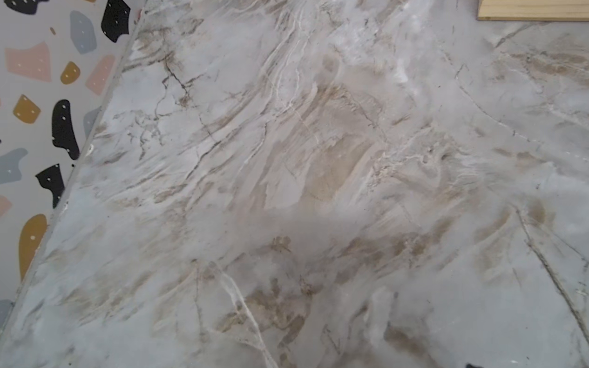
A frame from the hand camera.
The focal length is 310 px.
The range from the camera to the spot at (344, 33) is 273 mm.
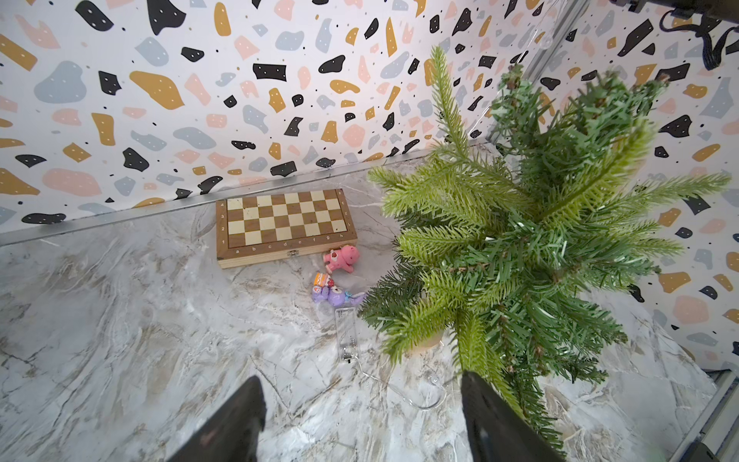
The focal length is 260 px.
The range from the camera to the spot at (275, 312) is 421 mm.
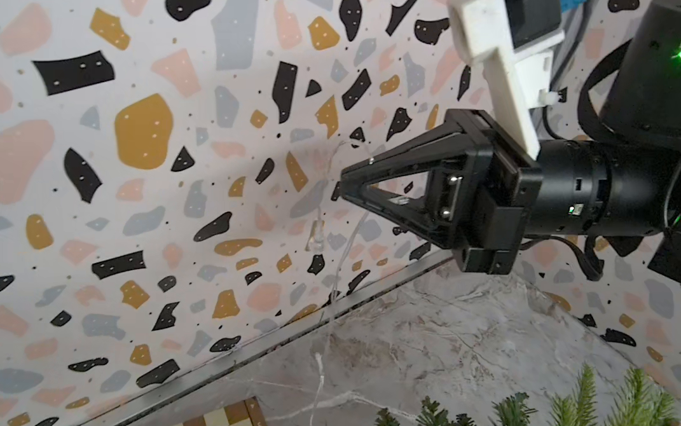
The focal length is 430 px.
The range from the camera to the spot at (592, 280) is 747 mm.
